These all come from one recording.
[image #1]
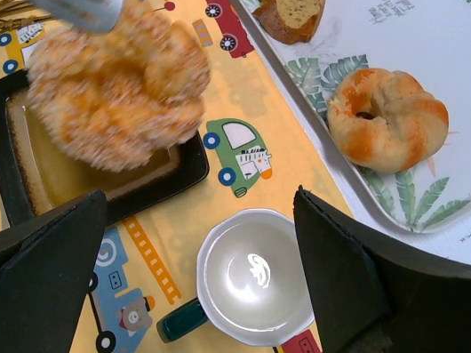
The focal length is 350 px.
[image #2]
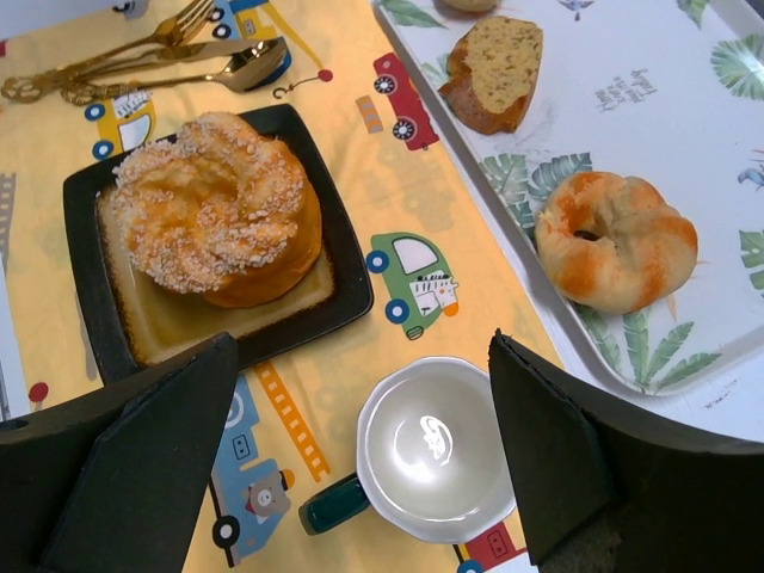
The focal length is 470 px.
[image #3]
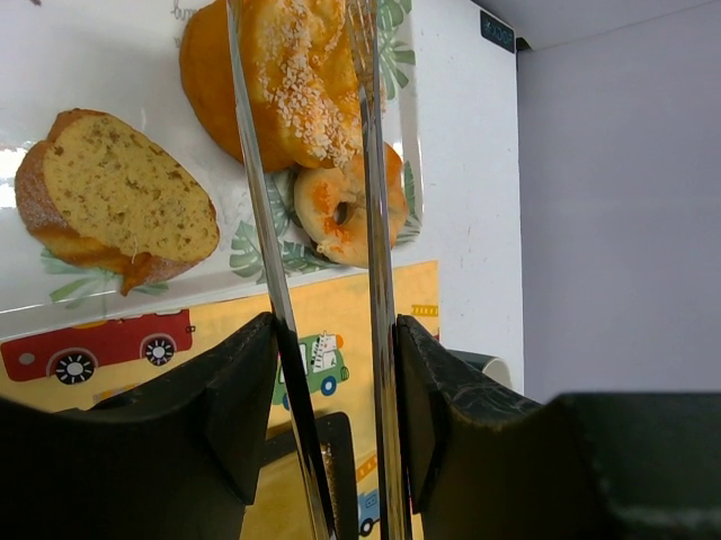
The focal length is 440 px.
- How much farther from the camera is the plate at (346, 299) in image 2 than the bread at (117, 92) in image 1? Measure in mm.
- 87 mm
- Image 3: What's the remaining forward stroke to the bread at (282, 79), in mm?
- 154 mm
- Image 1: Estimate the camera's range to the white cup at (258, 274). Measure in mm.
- 314 mm
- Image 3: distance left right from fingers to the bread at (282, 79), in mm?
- Left: 34 mm
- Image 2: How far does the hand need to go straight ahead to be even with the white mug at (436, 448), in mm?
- 36 mm
